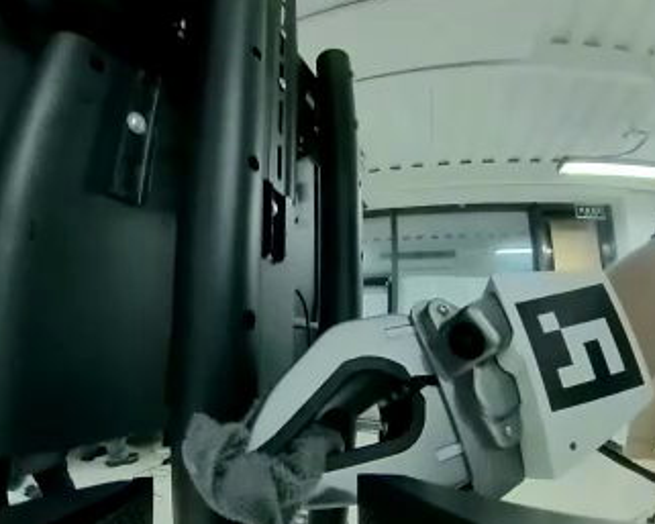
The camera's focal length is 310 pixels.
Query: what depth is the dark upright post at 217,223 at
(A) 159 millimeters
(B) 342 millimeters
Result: A
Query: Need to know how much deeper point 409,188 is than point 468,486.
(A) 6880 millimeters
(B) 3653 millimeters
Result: B
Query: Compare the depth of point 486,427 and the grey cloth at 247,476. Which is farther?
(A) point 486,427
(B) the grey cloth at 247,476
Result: A
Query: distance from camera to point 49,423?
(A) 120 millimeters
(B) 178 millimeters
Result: A
